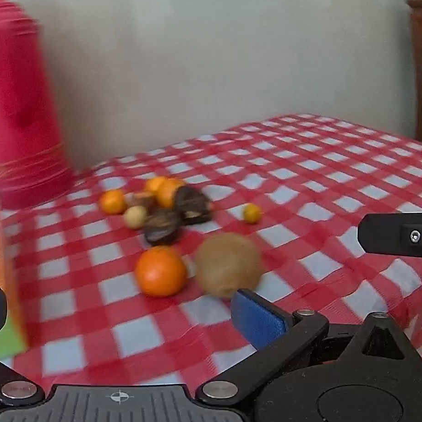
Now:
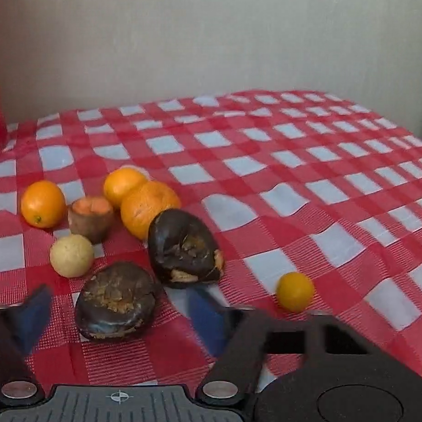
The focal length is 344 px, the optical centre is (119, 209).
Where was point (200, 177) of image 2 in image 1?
[202, 177]
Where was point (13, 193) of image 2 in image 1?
[92, 203]
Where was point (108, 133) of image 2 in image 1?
[142, 167]
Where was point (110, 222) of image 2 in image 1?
[152, 203]
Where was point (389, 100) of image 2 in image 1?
[362, 98]
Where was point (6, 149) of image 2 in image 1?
[78, 184]
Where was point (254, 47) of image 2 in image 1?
[235, 86]
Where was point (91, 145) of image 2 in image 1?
[133, 175]
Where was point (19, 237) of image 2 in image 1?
[103, 220]
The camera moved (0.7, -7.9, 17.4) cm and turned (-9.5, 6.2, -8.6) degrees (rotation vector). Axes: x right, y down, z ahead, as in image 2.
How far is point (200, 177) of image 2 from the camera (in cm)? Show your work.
Match in image 1: (202, 177)
Lens distortion: small
Without the rotation = (202, 177) rotated by (9.5, -6.2, 8.6) degrees = (173, 130)
Shift in y = 130 - 177 = -47 px
Pixels from centre = 130 - 209 = -79 px
Depth = (focal length * move down - pixels from centre * move ahead) / shift = (344 * (-7.9) - (-79) * 17.4) / (-47) = (-2717.6 - (-1374.6)) / (-47) = -1343 / (-47) = 28.6 cm
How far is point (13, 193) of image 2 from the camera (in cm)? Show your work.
Match in image 1: (92, 203)
Lens distortion: small
Without the rotation = (92, 203) rotated by (9.5, -6.2, 8.6) degrees = (59, 138)
Shift in y = 138 - 193 = -55 px
Pixels from centre = 138 - 209 = -71 px
Depth = (focal length * move down - pixels from centre * move ahead) / shift = (344 * (-7.9) - (-71) * 17.4) / (-55) = (-2717.6 - (-1235.4)) / (-55) = -1482.2 / (-55) = 26.9 cm
